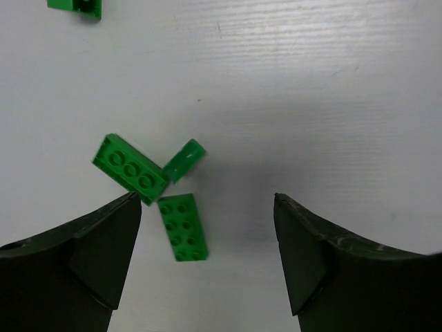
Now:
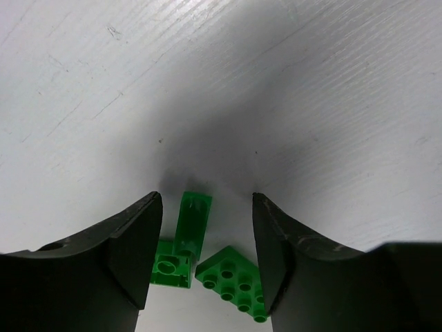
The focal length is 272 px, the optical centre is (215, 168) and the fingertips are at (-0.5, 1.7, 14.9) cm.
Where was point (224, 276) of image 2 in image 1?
[178, 209]
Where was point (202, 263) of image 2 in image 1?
[167, 196]
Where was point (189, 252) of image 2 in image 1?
[169, 178]
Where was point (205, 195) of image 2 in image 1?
[202, 149]
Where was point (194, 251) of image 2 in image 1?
[174, 177]
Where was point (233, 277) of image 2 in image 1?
[183, 213]
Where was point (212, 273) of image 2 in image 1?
[170, 204]
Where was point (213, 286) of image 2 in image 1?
[166, 213]
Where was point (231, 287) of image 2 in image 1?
[175, 222]
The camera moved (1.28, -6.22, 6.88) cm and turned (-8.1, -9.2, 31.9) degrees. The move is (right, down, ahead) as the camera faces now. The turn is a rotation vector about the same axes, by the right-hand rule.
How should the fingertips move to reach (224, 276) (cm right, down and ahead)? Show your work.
In image 1: (178, 209)
Lens distortion: small
Corrected for the turn = (178, 209) rotated by (8.1, 9.2, -31.9) degrees = (236, 173)
Shift in y = 173 - 276 = -103 px
Pixels from centre = 173 - 168 = 5 px
Depth = (focal length * move down - pixels from centre * move ahead) / shift = (272 * (-6.22) - 5 * 6.88) / (-103) = (-1691.84 - 34.4) / (-103) = -1726.24 / (-103) = 16.8 cm
Right of the camera = (x - centre x) * depth / focal length = (224 - 215) * 16.8 / 272 = 0.6 cm
Down from the camera = (y - centre y) * depth / focal length = (276 - 168) * 16.8 / 272 = 6.7 cm
From the fingertips = (right, down, depth) - fingertips = (0.6, 6.7, 16.8) - (-0.5, 1.7, 14.9) = (1.1, 5.0, 1.9) cm
Between the fingers? no
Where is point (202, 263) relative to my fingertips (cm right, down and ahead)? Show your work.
In image 1: (167, 196)
Lens distortion: small
Corrected for the turn = (167, 196) rotated by (8.1, 9.2, -31.9) degrees = (220, 168)
Shift in y = 168 - 263 = -95 px
Pixels from centre = 168 - 168 = 0 px
Depth = (focal length * move down - pixels from centre * move ahead) / shift = (272 * (-6.22) - 0 * 6.88) / (-95) = (-1691.84 - 0) / (-95) = -1691.84 / (-95) = 17.8 cm
Right of the camera = (x - centre x) * depth / focal length = (202 - 215) * 17.8 / 272 = -0.9 cm
Down from the camera = (y - centre y) * depth / focal length = (263 - 168) * 17.8 / 272 = 6.2 cm
From the fingertips = (right, down, depth) - fingertips = (-0.9, 6.2, 17.8) - (-0.5, 1.7, 14.9) = (-0.4, 4.5, 2.9) cm
Between the fingers? no
